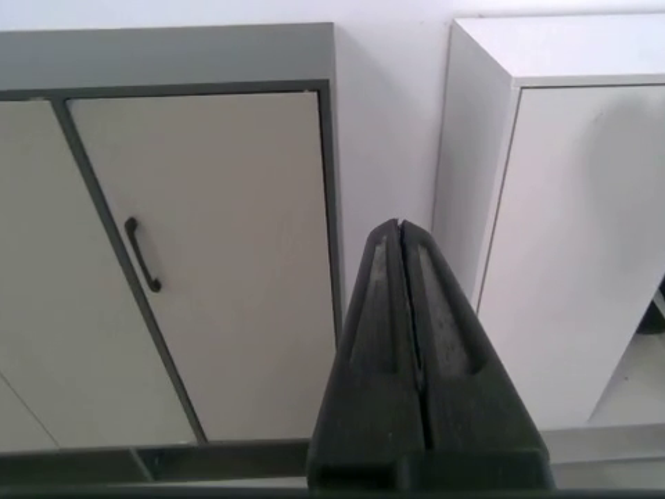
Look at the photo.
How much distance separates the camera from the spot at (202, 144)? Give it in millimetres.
439 mm

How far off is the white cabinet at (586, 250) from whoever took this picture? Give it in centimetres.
52 cm

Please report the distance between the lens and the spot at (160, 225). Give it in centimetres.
50 cm

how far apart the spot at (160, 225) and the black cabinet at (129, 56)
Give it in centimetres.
18 cm

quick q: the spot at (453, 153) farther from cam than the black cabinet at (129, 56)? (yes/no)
Yes

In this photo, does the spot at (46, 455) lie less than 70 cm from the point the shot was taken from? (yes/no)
No

